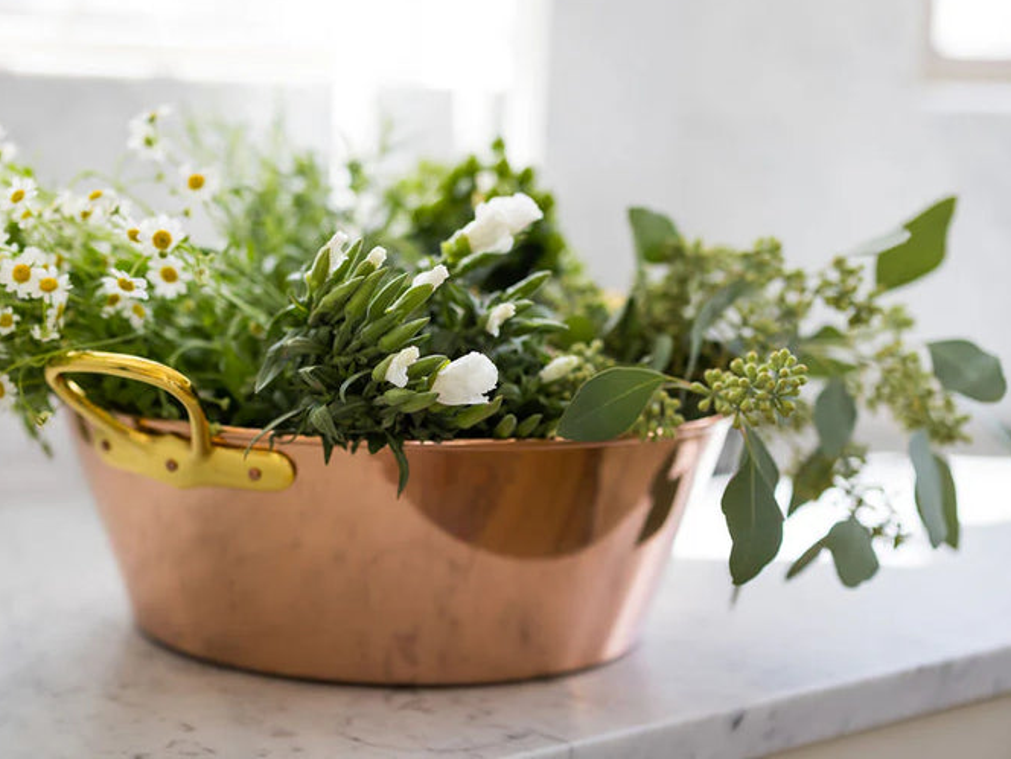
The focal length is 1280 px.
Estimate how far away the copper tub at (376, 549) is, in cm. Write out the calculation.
Edges: (47, 380), (708, 452)
Actual size ≈ 31.9 cm
Size in the image = sqrt((708 - 47)^2 + (452 - 380)^2) = 665 px
Distance = focal length * actual size / size in the image = 1280 * 31.9 / 665 = 61.4 cm
